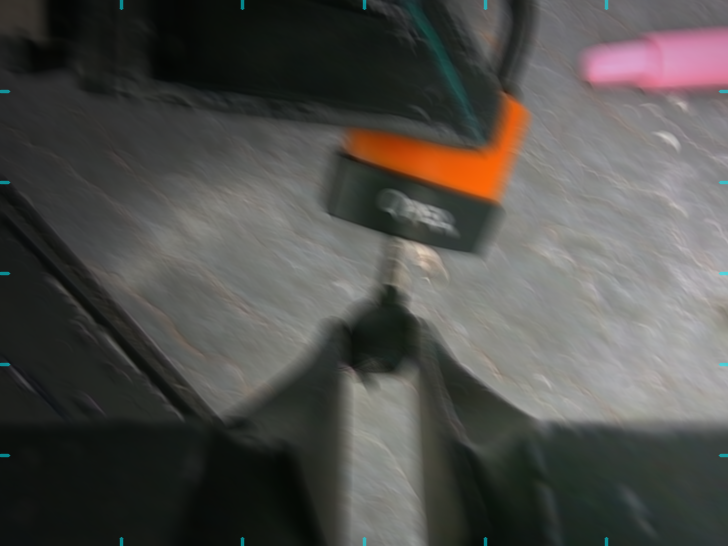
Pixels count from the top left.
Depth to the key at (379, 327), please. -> Depth: 13.5 cm.
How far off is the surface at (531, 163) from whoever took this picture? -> Roughly 31.4 cm from the viewpoint.
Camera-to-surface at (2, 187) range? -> I'd estimate 32.6 cm.
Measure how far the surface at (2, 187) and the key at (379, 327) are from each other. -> Somewhere around 31.3 cm.
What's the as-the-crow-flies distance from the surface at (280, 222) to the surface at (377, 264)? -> About 6.9 cm apart.
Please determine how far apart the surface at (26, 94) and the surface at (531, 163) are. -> Estimated: 32.5 cm.
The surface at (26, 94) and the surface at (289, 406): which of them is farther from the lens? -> The surface at (26, 94) is the farther one.
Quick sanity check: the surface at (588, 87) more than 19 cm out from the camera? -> yes
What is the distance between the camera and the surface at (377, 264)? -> The depth is 32.4 cm.
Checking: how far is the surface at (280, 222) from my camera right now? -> Maybe 32.3 cm.
